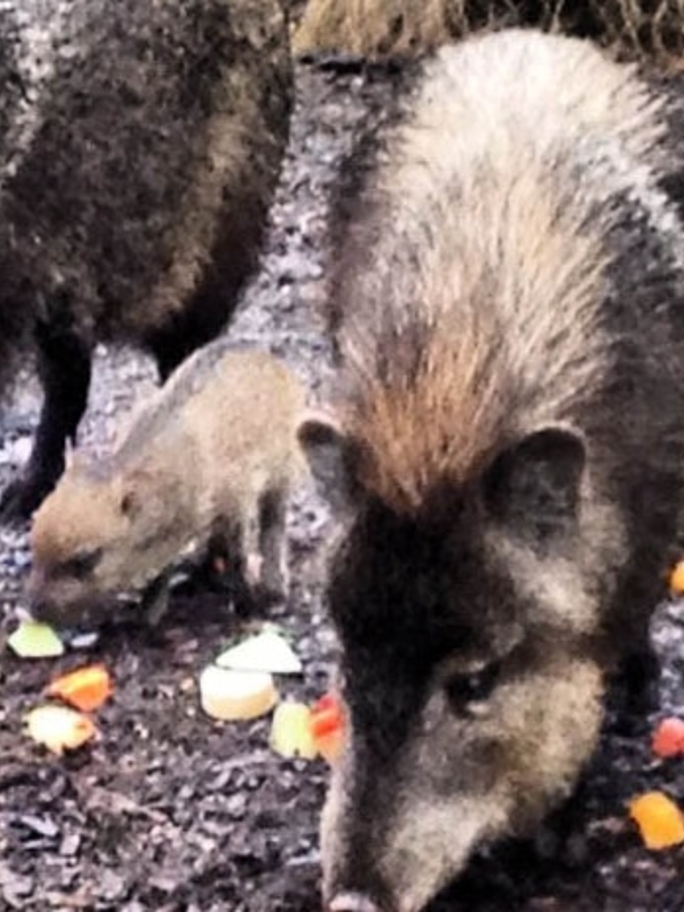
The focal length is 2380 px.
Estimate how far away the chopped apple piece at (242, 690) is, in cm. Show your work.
Endpoints: (198, 689), (277, 700)
Actual span: about 15.9 cm
Apparent span = sqrt((277 - 198)^2 + (700 - 689)^2) = 80 px
Distance from the camera = focal length * actual span / apparent span = 2380 * 15.9 / 80 = 473.0 cm
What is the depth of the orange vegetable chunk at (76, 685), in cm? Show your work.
Endpoints: (46, 689), (113, 689)
Actual span: about 13.3 cm
Apparent span = 113 - 46 = 67 px
Distance from the camera = focal length * actual span / apparent span = 2380 * 13.3 / 67 = 472.4 cm
